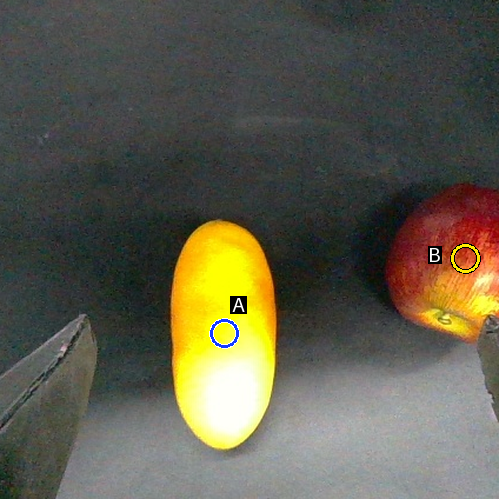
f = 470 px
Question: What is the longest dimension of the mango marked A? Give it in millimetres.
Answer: 115

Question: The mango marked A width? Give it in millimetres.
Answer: 52

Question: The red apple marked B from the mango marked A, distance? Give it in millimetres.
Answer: 120

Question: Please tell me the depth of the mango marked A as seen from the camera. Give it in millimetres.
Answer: 220

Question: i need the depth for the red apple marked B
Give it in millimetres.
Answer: 223

